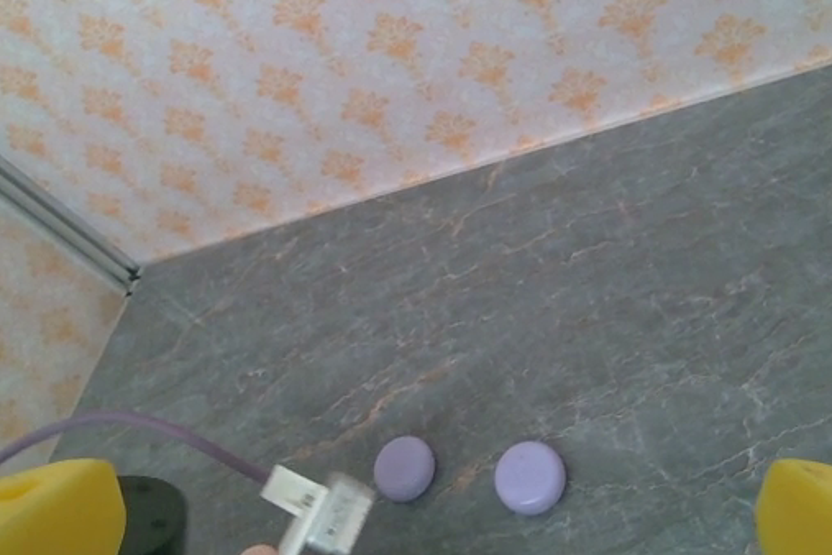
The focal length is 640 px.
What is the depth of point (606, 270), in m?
0.534
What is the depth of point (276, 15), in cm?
62.2
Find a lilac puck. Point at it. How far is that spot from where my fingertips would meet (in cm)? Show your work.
Where the fingertips would meet: pixel (439, 488), depth: about 9.3 cm
Lilac puck: pixel (530, 470), depth: about 43.5 cm
Forward = object depth - fingertip depth = 43.5 - 9.3 = 34.2 cm
Right of the fingertips: about 6.4 cm
Down from the fingertips: about 11.6 cm
Total distance = sqrt(forward^2 + right^2 + down^2) = sqrt(34.2^2 + 6.4^2 + 11.6^2) = 36.7 cm
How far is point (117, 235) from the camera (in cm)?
92.6
